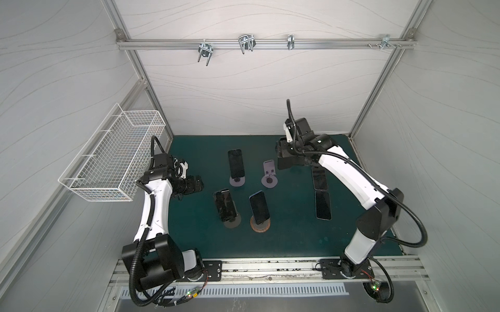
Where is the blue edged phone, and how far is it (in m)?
(258, 203), 0.784 m
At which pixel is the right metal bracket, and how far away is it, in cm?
(385, 41), 78.7 cm
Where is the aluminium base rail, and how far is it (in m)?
(385, 271), 0.731 m
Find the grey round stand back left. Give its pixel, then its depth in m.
(239, 182), 1.024 m
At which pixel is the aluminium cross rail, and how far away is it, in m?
(386, 43), 0.792 m
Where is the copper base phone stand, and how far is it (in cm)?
(263, 227), 86.3 cm
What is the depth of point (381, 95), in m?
1.015
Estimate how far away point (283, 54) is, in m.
0.876
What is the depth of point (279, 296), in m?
0.705
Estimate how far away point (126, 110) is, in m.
0.785
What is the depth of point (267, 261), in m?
0.784
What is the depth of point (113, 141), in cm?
72.1
